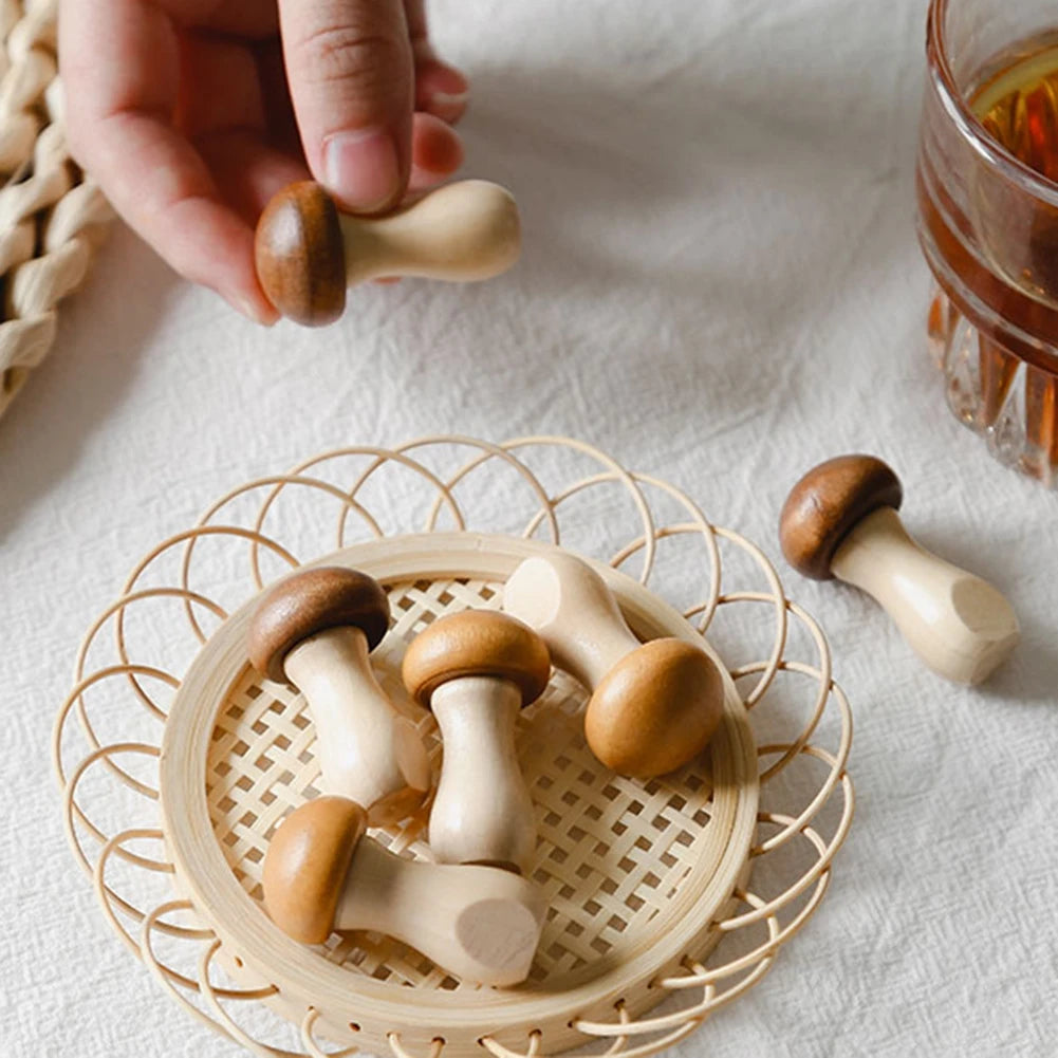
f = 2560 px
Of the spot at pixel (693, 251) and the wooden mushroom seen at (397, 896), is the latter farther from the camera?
No.
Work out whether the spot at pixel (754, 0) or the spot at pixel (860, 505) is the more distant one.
spot at pixel (754, 0)
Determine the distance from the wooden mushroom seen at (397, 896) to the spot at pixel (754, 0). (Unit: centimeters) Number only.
26.2
